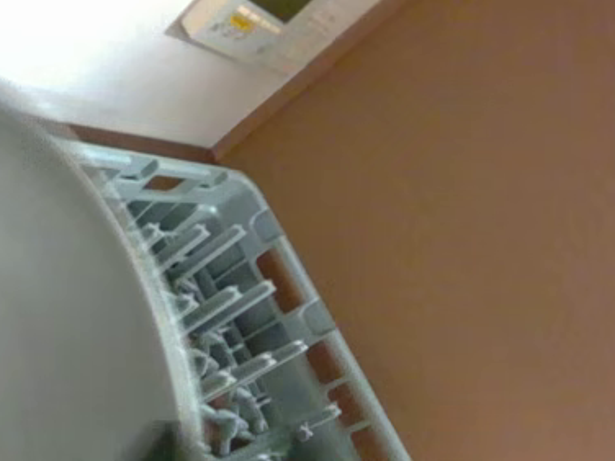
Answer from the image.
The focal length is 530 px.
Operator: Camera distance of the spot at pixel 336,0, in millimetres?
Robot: about 608 millimetres
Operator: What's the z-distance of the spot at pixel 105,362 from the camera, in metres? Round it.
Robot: about 0.11 metres
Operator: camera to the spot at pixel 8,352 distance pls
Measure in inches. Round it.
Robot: about 4 inches
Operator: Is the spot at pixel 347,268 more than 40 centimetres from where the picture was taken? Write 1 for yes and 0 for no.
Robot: 1
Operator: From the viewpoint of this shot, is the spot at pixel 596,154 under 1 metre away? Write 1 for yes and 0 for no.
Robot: 1
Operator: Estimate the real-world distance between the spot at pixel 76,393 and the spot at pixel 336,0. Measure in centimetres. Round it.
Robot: about 58 centimetres
